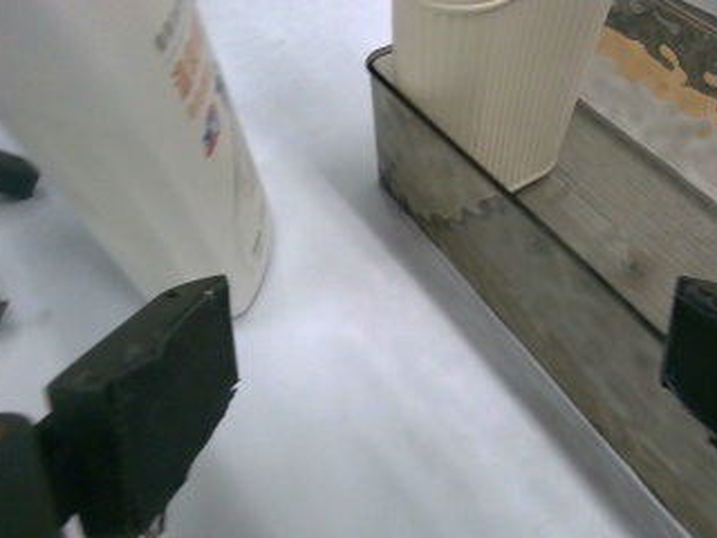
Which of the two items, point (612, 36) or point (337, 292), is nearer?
point (337, 292)

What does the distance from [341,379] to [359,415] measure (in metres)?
0.02

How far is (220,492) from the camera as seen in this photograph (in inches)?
7.74

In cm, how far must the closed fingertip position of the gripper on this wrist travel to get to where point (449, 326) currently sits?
12.0

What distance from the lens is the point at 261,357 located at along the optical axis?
0.742ft

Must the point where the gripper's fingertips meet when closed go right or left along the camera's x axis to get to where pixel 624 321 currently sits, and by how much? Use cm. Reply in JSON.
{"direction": "right", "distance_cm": 6.2}

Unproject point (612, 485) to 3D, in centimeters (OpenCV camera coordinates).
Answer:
(10.1, 8.6, 18.3)

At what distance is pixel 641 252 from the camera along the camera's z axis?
23.9 cm

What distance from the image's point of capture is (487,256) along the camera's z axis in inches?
7.97

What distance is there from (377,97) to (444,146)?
0.05 meters

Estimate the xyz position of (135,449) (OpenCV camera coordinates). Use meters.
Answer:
(-0.028, 0.023, 0.065)

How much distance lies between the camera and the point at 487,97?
0.643ft

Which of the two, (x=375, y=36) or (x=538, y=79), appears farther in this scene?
(x=375, y=36)

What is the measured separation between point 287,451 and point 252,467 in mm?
15

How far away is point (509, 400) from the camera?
20.5 centimetres

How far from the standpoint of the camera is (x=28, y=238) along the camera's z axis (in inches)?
10.81

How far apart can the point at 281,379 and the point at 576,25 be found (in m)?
0.20

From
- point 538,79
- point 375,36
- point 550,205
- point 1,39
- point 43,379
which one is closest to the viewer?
point 1,39

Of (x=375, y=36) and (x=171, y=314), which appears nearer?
(x=171, y=314)

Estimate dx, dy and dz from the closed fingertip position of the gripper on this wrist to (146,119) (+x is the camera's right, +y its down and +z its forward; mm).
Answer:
(-80, -49, 34)

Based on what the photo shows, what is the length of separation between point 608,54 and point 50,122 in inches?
11.01

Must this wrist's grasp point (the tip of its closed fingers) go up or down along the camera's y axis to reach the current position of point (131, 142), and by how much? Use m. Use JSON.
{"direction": "up", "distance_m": 0.043}

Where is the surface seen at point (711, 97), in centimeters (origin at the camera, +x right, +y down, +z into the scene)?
(17.8, -8.7, 22.9)

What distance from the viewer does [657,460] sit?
0.533ft

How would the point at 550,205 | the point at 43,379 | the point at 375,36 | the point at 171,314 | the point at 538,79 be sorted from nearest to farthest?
the point at 171,314
the point at 538,79
the point at 43,379
the point at 550,205
the point at 375,36

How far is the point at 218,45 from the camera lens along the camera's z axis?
0.36 metres

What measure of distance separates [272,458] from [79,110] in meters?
0.14
